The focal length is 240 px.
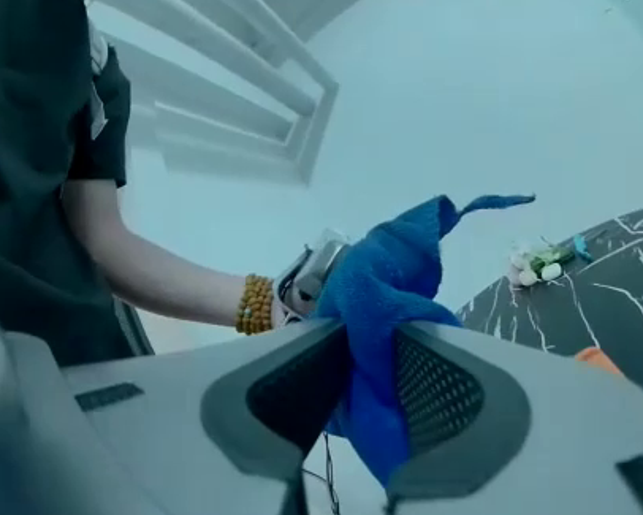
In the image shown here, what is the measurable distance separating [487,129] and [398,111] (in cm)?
49.6

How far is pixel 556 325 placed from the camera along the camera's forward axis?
0.313 meters

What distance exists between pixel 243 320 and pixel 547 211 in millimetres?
1271

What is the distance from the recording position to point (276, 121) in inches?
55.68

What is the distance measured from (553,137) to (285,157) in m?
1.556

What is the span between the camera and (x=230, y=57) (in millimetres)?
844

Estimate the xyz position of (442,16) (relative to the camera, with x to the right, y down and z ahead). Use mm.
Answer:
(667, -1424, 849)

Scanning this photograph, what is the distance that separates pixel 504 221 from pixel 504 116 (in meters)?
0.540

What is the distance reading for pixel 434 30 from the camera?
898mm

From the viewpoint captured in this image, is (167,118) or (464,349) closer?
(464,349)

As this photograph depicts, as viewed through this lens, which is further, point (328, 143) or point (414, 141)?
point (328, 143)

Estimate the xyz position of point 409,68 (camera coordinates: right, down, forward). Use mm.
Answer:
(467, -1066, 1026)

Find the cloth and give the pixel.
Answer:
(388, 279)

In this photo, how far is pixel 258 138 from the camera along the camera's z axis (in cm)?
134.8

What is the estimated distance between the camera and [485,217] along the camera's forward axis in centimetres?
98.0

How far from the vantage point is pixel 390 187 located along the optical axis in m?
1.192

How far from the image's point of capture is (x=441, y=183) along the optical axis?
41.27 inches

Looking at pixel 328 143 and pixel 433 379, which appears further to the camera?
pixel 328 143
